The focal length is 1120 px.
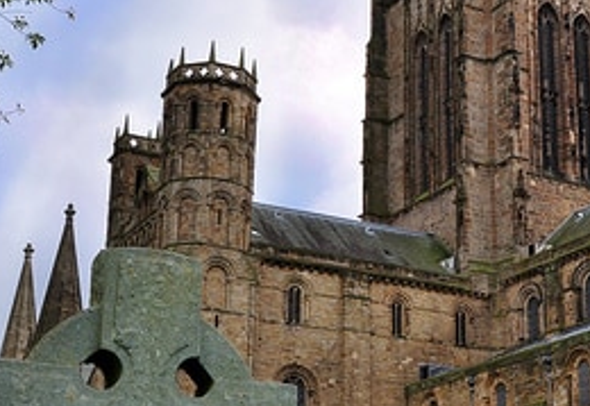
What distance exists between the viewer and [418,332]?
46096mm

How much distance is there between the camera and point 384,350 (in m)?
45.2

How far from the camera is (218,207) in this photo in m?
43.0

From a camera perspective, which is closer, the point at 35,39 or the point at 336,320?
the point at 35,39

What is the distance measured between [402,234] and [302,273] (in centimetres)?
910

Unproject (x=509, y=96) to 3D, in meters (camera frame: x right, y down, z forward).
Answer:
(9.79, -4.91, 50.75)

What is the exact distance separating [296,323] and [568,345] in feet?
38.0

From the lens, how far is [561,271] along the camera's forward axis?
43.0m

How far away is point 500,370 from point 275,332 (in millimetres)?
8831

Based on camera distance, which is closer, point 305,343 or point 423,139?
point 305,343

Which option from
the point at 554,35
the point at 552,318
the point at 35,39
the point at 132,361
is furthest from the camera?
the point at 554,35

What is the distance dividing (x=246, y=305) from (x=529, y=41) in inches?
804

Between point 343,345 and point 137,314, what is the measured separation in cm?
3943

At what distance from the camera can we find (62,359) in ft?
16.4

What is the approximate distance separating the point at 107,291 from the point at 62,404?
551 mm

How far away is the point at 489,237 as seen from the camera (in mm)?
49500

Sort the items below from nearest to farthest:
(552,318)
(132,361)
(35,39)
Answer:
(132,361) → (35,39) → (552,318)

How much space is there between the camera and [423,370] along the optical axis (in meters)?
45.6

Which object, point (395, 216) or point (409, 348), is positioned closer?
point (409, 348)

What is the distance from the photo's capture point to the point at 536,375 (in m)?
37.5

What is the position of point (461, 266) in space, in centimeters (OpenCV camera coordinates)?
(725, 277, 4851)

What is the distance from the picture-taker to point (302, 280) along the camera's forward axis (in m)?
44.4

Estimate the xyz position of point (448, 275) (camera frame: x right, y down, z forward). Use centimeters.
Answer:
(649, 309, 4738)
